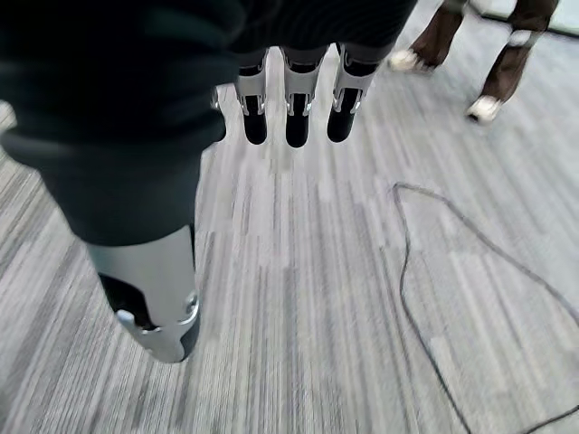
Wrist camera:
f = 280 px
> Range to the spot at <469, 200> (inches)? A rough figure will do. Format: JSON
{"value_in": 35}
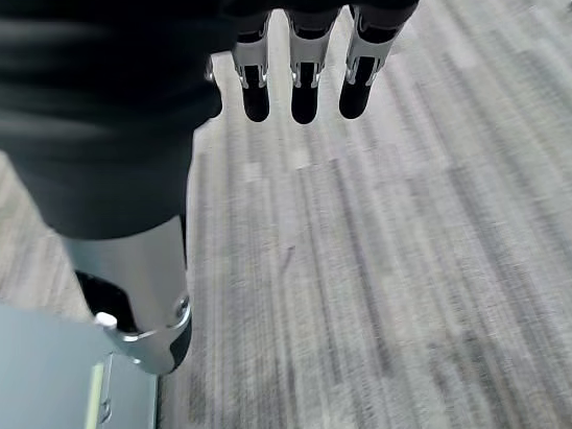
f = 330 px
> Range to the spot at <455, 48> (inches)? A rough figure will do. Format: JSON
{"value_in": 29}
